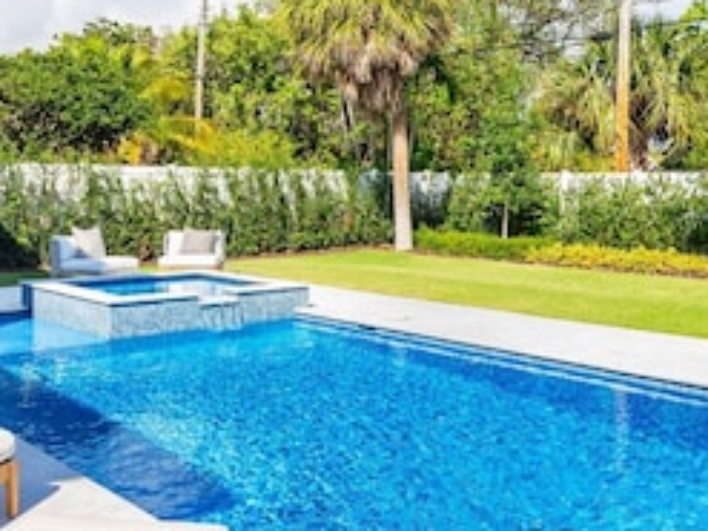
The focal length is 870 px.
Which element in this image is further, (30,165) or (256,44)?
(256,44)

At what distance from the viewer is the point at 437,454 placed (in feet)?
21.7

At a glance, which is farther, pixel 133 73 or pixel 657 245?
pixel 133 73

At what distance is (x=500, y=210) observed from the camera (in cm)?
2173

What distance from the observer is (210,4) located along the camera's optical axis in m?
29.1

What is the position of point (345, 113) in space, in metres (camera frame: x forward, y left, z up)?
(26.05, 0.25, 4.65)

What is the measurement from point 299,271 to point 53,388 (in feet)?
30.9

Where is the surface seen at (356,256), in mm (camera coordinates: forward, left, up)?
(20191, -72, 256)

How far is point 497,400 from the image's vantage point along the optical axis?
813 cm

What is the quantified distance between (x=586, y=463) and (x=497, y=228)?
52.5 feet

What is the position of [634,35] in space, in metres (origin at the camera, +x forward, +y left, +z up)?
(23.65, -7.79, 6.39)

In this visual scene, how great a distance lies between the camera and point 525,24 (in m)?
28.6

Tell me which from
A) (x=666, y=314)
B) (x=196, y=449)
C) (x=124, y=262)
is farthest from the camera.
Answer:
(x=124, y=262)

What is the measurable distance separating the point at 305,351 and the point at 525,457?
425 cm

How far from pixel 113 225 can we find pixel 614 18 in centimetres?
1764

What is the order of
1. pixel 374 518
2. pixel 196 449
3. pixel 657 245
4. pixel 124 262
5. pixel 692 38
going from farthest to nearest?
pixel 692 38, pixel 657 245, pixel 124 262, pixel 196 449, pixel 374 518

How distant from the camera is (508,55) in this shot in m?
27.6

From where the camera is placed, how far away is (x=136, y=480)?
19.3ft

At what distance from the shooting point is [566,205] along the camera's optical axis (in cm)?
2033

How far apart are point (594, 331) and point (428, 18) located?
10548 mm

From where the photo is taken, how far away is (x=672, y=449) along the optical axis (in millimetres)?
6792

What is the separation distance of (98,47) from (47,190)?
11.1 metres
